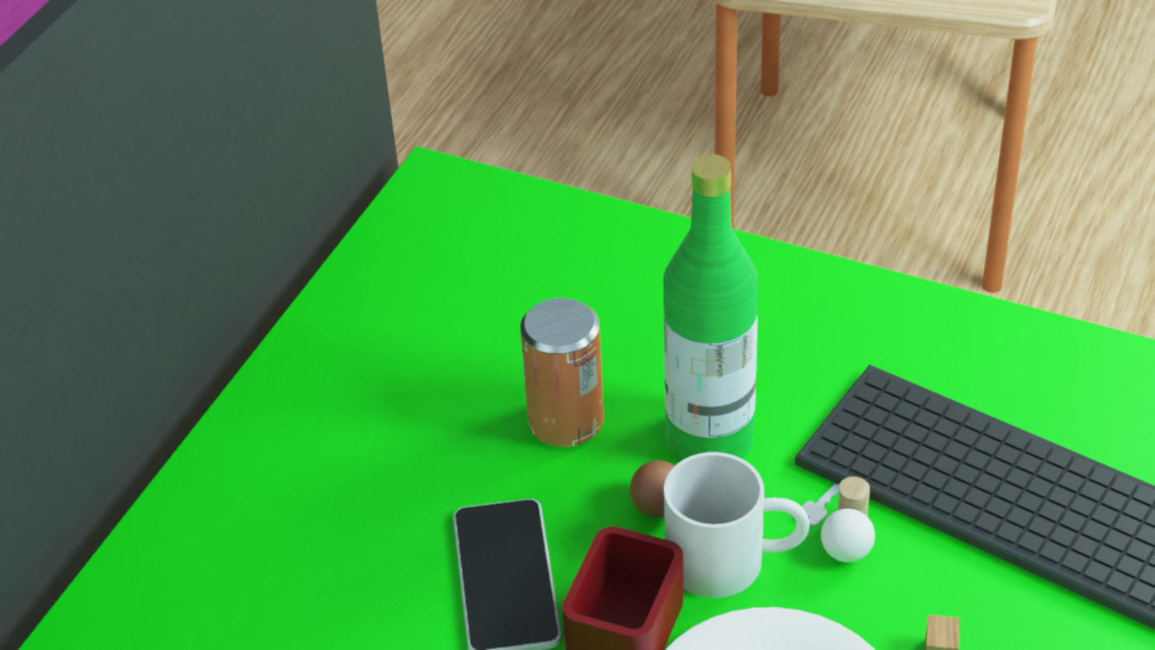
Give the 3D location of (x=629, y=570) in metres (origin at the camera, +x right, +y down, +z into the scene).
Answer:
(0.041, 0.197, 1.613)

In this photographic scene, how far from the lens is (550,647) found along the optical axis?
1579mm

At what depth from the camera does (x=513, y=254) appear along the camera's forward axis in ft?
6.284

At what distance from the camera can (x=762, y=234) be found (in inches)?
114.45

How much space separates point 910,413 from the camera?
1722 mm

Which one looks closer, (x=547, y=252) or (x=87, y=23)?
(x=87, y=23)

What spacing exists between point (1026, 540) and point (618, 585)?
0.330m

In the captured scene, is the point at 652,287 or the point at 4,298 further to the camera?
the point at 652,287

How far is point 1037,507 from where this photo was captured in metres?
1.641

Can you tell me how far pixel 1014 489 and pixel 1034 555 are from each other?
0.223 ft

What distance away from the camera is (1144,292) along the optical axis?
278.8 centimetres

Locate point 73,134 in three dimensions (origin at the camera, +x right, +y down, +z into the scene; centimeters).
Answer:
(-38.6, -14.6, 154.2)

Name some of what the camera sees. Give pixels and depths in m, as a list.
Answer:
- mug (719,501): 1.642 m
- bottle (710,326): 1.591 m

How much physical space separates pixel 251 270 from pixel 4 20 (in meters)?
1.231

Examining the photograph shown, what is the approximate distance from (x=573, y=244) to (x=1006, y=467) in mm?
479

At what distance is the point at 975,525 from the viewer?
163.2cm

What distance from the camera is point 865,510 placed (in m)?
1.640
